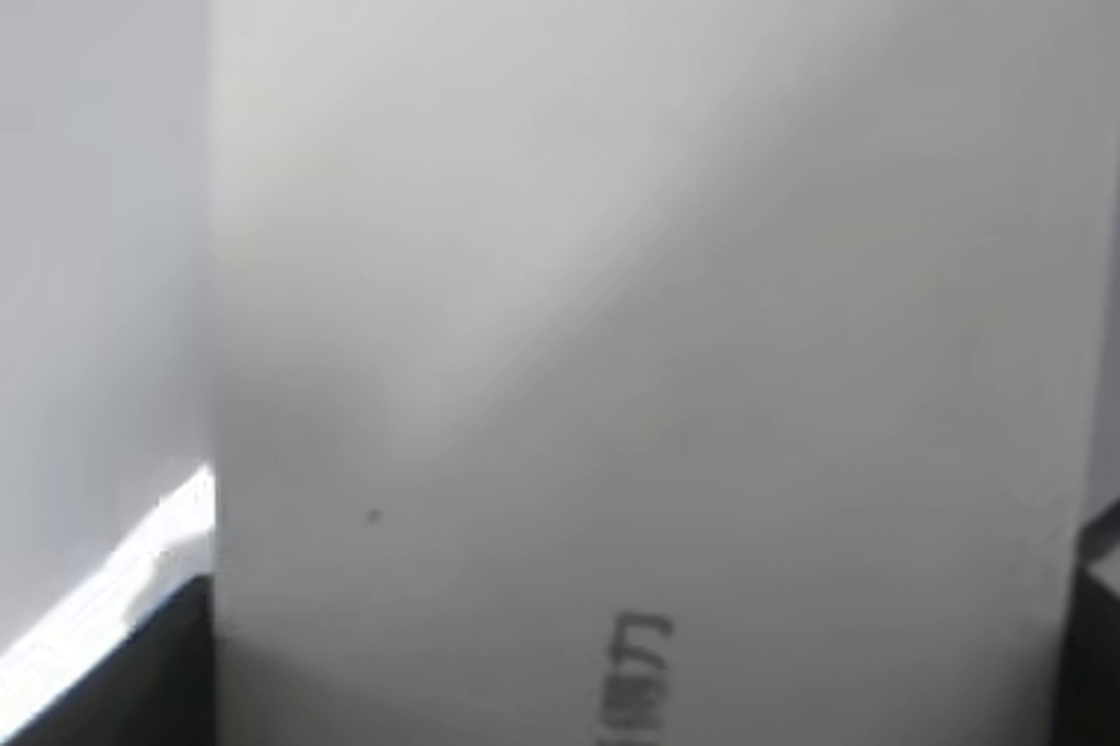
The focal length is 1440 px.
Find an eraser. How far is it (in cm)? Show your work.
Position in the image: (646, 440)
Endpoints: (216, 446), (1089, 446)
Span in the image = 1089 - 216 = 873 px
Actual span ~ 5.8 cm
Depth = focal length * actual span / span in the image = 1440 * 5.8 / 873 = 9.6 cm
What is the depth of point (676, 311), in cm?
9.4
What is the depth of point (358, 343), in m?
0.094
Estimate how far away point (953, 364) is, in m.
0.095
